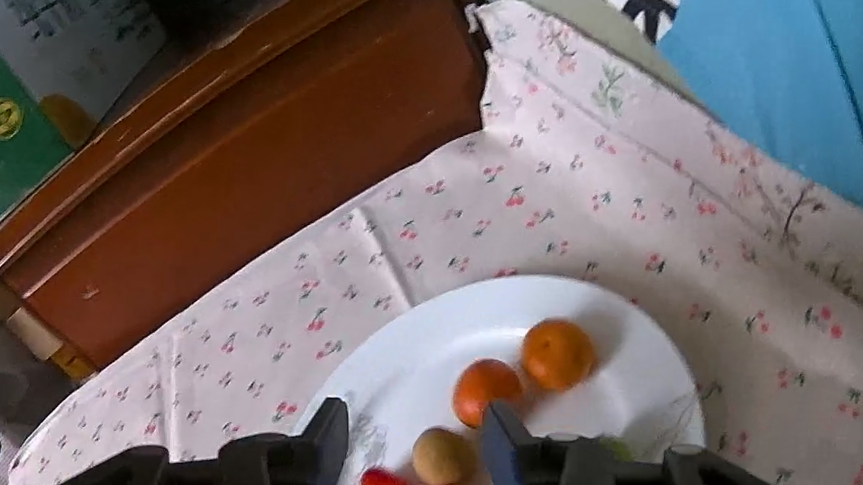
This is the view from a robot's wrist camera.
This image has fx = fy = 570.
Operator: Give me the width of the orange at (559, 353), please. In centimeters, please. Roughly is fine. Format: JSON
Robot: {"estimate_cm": 3}
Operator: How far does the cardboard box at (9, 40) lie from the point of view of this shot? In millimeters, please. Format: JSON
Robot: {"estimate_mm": 304}
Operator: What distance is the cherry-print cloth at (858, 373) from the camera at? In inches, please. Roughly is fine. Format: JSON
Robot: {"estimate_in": 7}
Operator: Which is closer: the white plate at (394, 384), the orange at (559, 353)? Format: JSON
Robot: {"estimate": "orange"}
